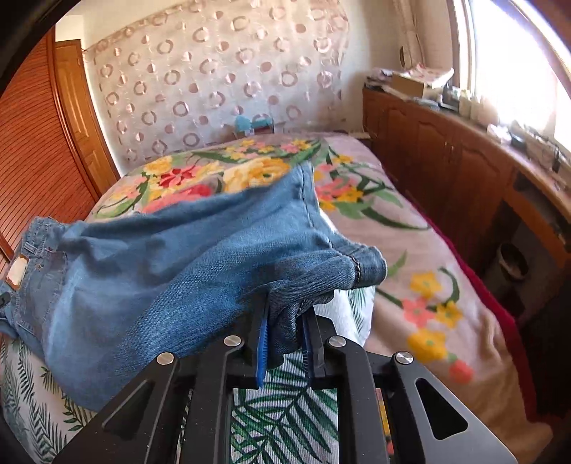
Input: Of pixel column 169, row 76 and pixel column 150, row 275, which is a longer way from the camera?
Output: pixel column 169, row 76
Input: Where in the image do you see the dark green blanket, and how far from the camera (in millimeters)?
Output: No dark green blanket visible.
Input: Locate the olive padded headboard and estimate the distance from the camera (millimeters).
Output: No olive padded headboard in this image.
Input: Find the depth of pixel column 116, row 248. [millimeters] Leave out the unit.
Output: 187
